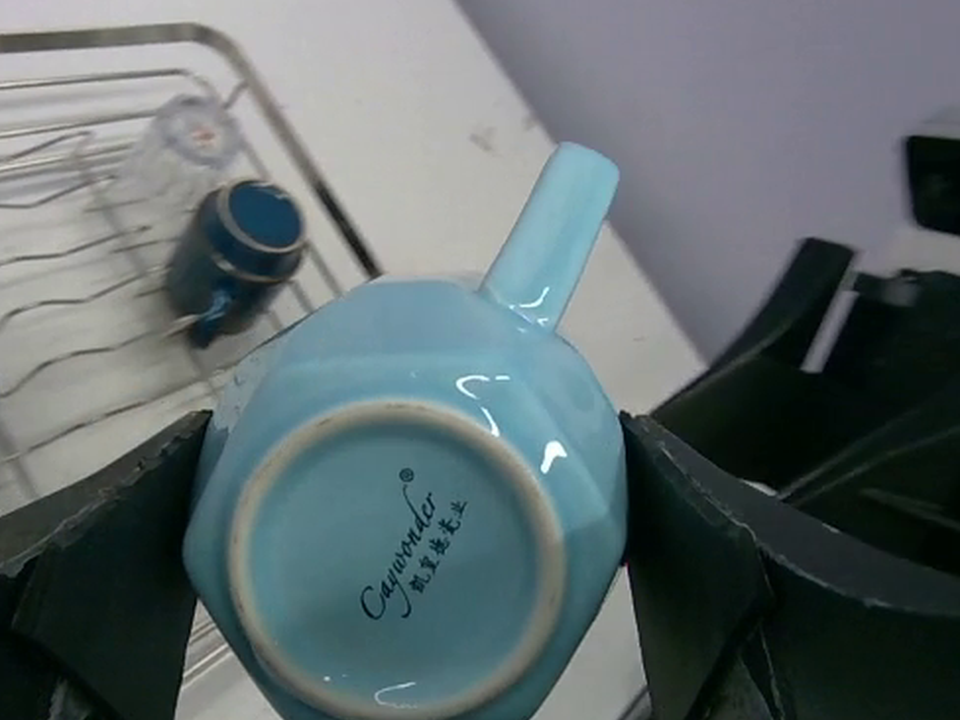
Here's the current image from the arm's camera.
The answer for where the navy mug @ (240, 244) is vertically in the image relative to the light blue cup is up.
Distance to the camera of the navy mug, compared with the light blue cup: farther.
Left/right direction to push the navy mug to the light blue cup: right.
